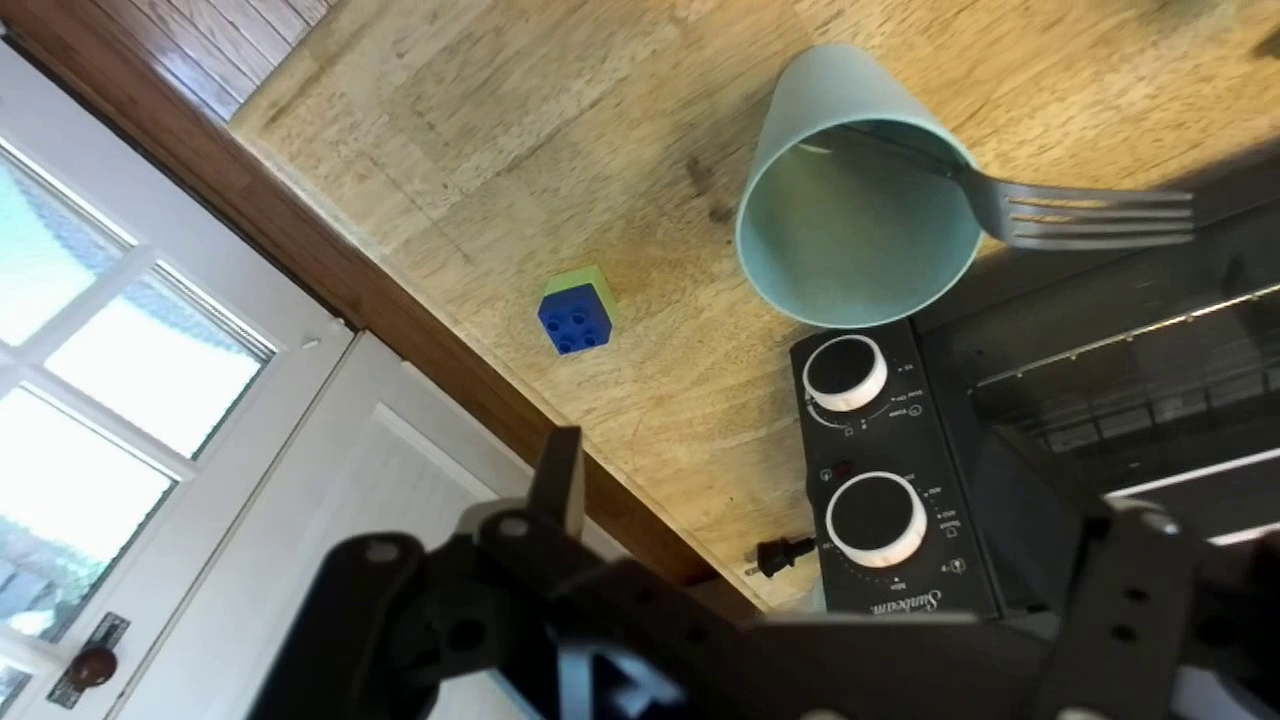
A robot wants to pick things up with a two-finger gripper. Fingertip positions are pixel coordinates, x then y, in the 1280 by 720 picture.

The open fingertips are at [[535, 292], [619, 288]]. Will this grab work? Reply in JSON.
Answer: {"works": true}

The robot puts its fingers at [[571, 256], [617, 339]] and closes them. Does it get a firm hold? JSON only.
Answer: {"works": true}

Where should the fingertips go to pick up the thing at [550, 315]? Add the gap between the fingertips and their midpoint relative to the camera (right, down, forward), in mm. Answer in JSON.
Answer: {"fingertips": [[520, 301], [642, 303]], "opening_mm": 78, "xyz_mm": [-40, -39, 457]}

